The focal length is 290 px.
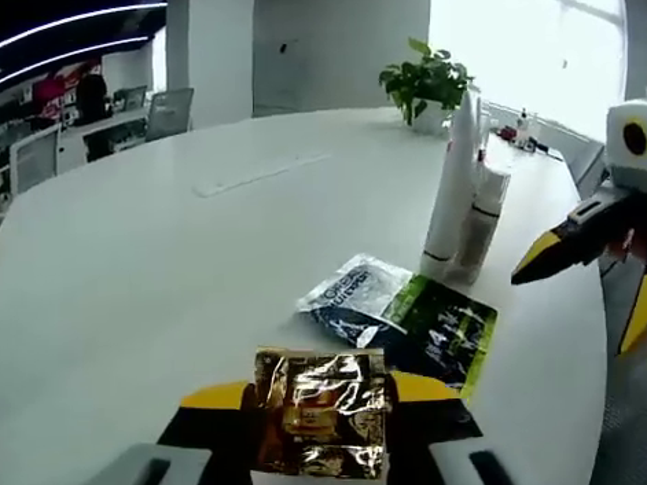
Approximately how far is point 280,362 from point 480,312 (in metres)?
0.198

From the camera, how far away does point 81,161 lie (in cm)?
144.6

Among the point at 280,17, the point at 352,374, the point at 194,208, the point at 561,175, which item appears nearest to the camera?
the point at 352,374

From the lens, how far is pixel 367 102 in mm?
2531

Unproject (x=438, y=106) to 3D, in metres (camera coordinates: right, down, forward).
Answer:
(0.406, -0.477, 0.882)

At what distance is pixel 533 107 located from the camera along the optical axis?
166.2 centimetres

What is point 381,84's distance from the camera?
38.05 inches

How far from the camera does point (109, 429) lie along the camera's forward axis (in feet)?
0.412

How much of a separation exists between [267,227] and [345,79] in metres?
2.735

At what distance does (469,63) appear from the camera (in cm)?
185.6

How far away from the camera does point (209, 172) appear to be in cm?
52.1

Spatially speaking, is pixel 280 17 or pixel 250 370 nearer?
pixel 250 370

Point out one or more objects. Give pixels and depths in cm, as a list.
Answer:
- potted plant (425, 83): 84.8 cm
- gold foil sachet (319, 414): 10.2 cm
- white desk (121, 271): 26.6 cm

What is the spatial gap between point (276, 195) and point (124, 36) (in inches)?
206.40

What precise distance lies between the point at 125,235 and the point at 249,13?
9.770 ft

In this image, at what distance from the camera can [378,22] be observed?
2077 mm

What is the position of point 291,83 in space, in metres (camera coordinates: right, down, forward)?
(-0.354, -1.815, 2.941)

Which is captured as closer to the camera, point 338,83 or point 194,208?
point 194,208
